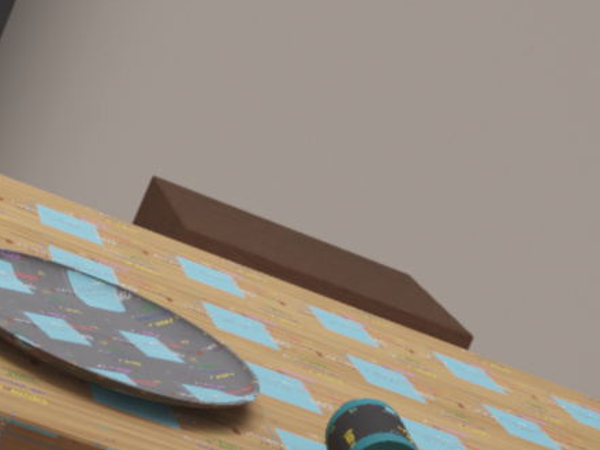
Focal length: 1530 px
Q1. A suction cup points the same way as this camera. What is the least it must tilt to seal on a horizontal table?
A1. 82°.

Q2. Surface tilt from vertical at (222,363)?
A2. 63°.

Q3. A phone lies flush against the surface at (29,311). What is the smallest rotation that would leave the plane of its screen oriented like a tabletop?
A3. 0°.

